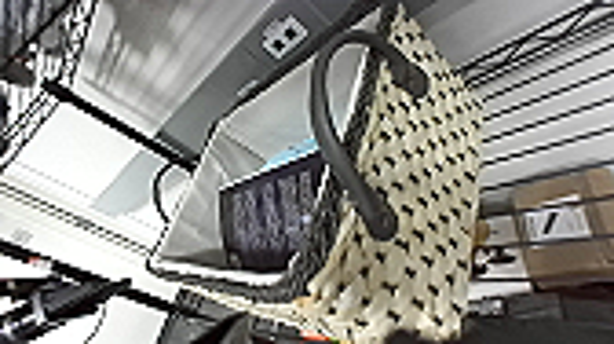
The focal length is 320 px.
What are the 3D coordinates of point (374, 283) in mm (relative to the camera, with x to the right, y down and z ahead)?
(51, 72, 212)

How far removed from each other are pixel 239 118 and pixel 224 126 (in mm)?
41

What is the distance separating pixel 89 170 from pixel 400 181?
1.262 m

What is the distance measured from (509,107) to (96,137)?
3.374ft

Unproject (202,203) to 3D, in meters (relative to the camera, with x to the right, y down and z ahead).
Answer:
(-0.152, 0.045, 0.510)

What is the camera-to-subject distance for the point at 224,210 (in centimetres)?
45.7

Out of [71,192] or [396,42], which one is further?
[71,192]

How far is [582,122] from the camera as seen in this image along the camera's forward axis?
485 millimetres

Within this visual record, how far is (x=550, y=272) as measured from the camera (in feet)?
1.518

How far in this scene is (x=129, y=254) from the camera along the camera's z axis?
9.072 feet

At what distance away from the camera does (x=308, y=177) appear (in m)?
0.328

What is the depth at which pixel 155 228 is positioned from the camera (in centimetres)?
164.1

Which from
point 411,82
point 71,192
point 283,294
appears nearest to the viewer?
point 283,294

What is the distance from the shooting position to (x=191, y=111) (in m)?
0.669

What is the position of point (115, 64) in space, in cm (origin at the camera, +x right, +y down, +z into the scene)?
(-38.8, -23.5, 67.4)

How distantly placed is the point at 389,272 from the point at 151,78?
2.140ft

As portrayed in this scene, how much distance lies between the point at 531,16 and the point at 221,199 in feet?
1.496

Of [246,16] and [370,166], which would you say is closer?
[370,166]

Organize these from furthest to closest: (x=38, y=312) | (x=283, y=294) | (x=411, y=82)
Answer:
(x=38, y=312) → (x=411, y=82) → (x=283, y=294)

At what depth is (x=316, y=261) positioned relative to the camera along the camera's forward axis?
0.195 m

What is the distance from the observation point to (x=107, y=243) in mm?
2691

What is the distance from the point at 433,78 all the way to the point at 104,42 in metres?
0.633

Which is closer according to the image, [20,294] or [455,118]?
[455,118]
